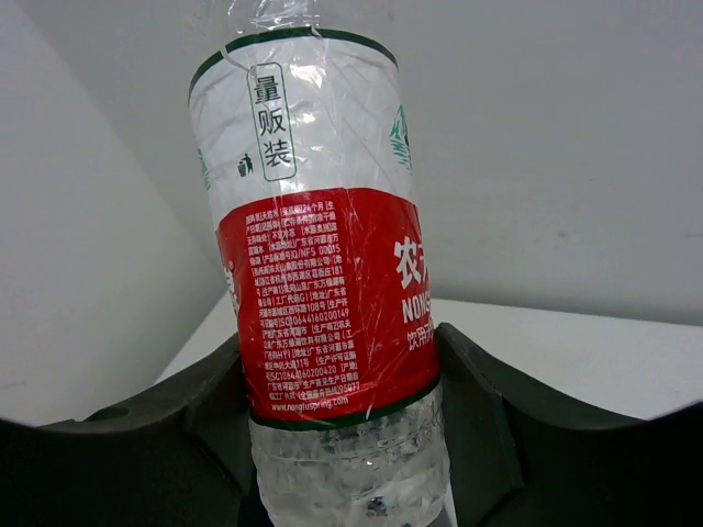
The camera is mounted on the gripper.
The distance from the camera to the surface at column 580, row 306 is 63.6 cm.
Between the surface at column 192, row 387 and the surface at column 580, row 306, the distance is 65.7 cm.
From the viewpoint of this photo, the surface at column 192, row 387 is 8.9 cm away.
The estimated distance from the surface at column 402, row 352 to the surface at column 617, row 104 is 43.3 cm.
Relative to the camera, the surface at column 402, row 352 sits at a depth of 11.0 cm.
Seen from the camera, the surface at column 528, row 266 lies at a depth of 62.2 cm.
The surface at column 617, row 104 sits 41.9 cm from the camera.
